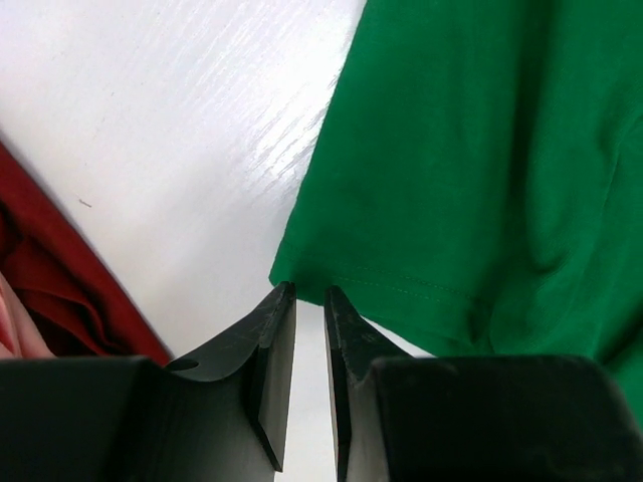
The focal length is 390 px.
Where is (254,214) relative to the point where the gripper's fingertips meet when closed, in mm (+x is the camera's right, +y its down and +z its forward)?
(-24, -30, 17)

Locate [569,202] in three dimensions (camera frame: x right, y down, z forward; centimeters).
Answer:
(8.3, -1.5, 13.2)

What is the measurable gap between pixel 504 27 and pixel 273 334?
115 mm

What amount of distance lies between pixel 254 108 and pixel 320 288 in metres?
0.077

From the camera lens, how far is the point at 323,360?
19.6 cm

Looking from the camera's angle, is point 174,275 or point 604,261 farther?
point 174,275

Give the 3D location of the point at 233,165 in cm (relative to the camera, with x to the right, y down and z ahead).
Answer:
(-3.7, -3.3, 15.9)

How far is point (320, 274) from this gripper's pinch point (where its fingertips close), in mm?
16

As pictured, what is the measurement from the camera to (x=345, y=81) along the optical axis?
0.438 feet

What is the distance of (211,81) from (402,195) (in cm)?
8.3

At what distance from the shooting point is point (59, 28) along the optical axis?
5.79 inches

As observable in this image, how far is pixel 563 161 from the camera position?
13.2cm

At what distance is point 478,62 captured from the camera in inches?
4.95

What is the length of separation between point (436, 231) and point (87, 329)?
0.566 ft

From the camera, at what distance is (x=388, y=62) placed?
129mm

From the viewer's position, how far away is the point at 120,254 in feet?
0.625

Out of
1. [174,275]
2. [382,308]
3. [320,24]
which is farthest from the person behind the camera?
[174,275]

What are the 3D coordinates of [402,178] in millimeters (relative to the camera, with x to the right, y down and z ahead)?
(29, -25, 145)

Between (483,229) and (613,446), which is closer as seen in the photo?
(613,446)

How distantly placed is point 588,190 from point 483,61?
2.22 inches

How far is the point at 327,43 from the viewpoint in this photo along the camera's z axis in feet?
0.435

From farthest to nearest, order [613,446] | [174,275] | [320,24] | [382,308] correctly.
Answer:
[174,275] → [382,308] → [320,24] → [613,446]

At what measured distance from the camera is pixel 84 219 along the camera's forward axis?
18.5 cm

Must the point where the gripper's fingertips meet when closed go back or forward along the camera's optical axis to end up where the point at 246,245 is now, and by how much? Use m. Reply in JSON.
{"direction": "forward", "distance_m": 0.025}

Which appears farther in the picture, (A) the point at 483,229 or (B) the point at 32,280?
(B) the point at 32,280

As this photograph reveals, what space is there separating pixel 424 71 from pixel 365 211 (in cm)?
5.3

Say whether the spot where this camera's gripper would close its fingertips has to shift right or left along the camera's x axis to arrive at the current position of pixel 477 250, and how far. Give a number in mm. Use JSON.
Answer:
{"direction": "right", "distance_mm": 66}
